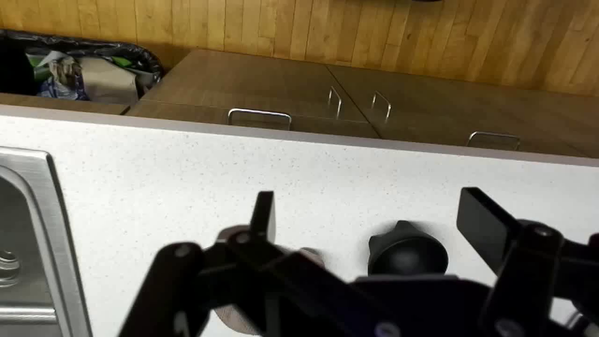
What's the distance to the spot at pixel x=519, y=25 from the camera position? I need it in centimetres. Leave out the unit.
121.0
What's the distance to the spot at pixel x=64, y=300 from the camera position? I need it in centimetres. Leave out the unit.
54.9
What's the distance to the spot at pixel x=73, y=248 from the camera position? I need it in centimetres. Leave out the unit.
50.6
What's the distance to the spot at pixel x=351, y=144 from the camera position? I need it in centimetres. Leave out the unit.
47.9
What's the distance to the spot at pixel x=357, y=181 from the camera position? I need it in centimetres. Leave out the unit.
50.4
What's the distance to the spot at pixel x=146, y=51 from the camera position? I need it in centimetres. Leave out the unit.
76.2
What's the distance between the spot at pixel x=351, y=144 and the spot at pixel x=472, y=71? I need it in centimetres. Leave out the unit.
102.4
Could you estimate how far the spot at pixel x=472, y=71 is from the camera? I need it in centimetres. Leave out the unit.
127.2
